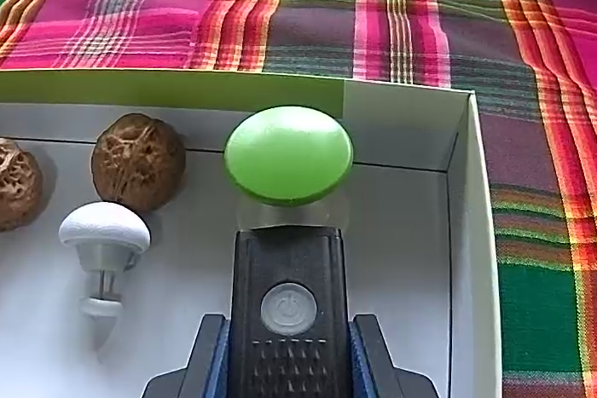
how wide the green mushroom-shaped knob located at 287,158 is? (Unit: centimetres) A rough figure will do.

approx. 3 centimetres

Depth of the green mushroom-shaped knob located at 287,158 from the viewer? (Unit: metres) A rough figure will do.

approx. 0.13 metres

